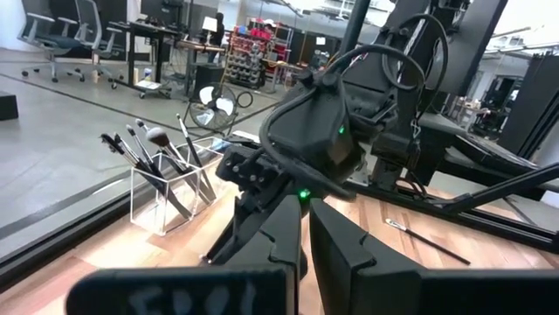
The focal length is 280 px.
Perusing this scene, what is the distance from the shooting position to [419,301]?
0.038 meters

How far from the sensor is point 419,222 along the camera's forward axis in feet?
1.770

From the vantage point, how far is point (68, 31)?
374.4cm

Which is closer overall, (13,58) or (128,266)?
(128,266)

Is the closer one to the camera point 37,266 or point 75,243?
point 37,266

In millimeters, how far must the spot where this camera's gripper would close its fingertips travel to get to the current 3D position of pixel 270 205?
152

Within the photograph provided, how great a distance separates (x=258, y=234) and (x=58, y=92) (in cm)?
432.7

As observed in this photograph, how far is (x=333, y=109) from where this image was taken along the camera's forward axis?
23.1 cm

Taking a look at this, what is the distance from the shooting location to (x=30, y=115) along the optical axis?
2.590m

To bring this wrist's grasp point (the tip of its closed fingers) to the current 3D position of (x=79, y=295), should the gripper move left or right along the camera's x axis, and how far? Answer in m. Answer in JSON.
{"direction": "left", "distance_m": 0.036}

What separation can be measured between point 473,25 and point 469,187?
453 mm

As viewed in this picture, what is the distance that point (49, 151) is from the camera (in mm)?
2109

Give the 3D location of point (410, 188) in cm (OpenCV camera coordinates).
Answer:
(29.0, 6.5, 63.7)

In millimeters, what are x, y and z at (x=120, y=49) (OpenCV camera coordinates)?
(-2255, -1536, 3906)

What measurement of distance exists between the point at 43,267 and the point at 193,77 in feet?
13.031

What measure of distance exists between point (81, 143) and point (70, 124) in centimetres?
44.5

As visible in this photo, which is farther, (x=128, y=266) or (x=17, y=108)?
(x=17, y=108)

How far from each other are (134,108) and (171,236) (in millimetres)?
3475

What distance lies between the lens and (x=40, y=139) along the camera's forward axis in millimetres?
2244

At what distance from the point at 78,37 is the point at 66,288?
4.677 m

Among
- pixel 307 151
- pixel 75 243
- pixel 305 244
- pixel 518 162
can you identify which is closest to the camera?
pixel 307 151

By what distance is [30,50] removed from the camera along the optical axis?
3.867 m

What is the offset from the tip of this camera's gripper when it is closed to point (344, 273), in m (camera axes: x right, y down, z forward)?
(0.005, 0.008, -0.043)

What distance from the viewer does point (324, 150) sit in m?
0.227

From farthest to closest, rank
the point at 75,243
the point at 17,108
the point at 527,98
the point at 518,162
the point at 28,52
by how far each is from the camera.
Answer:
the point at 28,52, the point at 527,98, the point at 17,108, the point at 518,162, the point at 75,243

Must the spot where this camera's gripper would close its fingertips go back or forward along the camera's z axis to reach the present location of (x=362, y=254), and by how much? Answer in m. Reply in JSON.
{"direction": "back", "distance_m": 0.045}

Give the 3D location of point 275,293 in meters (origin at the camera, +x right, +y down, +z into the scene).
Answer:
(-0.001, 0.017, 0.036)
